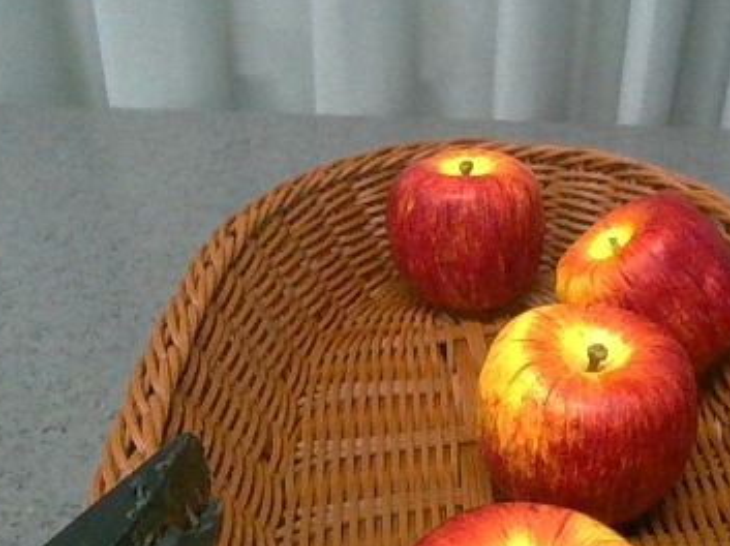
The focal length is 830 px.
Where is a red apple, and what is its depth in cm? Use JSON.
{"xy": [462, 205], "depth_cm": 34.0}
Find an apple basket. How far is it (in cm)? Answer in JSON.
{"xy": [325, 389], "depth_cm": 33.5}
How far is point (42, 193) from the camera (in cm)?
51.6
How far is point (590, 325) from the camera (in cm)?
26.4
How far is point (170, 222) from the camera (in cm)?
48.4
